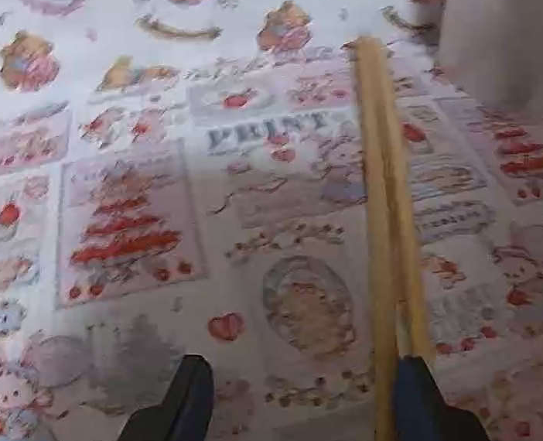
At what distance from the camera does point (70,293) appear?
15.1 cm
What depth does the camera see point (523,244) at?
16.2 cm
What's the depth to point (192,231)?
16.8 cm
Camera-to-point (272,354) range?
13.7 cm
What's the length of the vector from point (321,348) to point (523,244)?
8.9 cm
How distant is point (448,48) from point (192,231)?
16.4 cm
